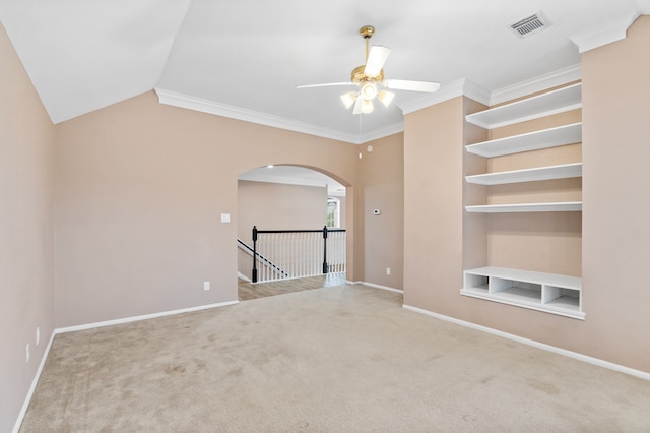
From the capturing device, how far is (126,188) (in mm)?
3922

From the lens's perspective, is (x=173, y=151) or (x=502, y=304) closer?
(x=502, y=304)

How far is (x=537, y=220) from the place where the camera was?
12.2ft

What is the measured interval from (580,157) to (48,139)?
18.2 ft

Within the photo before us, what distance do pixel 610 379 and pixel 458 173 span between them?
2.40m

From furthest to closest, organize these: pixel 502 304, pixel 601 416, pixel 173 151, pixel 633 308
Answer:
1. pixel 173 151
2. pixel 502 304
3. pixel 633 308
4. pixel 601 416

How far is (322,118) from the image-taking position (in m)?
5.12

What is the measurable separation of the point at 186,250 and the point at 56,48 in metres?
2.69

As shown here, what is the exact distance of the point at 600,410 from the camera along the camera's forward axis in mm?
2154

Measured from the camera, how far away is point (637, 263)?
2629 mm

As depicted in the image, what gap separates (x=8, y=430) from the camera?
177 cm

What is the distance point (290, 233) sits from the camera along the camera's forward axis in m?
7.73

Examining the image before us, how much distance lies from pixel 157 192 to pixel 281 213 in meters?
6.41

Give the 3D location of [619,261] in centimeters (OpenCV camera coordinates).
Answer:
(251, 39, 272)

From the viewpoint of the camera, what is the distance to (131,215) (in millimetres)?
3947

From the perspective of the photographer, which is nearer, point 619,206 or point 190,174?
point 619,206

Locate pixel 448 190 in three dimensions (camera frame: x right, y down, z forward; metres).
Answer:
(1.57, -0.33, 4.05)

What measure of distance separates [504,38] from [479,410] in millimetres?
3096

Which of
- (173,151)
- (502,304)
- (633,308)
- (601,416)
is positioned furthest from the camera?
(173,151)

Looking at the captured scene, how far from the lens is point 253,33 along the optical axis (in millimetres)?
2781

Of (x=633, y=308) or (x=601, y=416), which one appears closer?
(x=601, y=416)

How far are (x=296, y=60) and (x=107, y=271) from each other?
3.27 m

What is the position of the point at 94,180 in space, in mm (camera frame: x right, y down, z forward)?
(-2700, -423, 3736)
